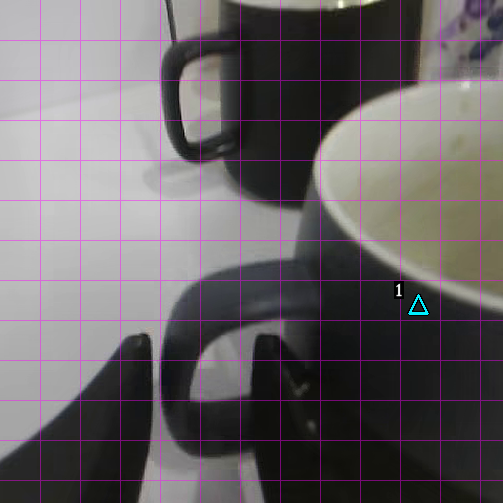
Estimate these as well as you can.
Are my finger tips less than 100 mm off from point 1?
Yes
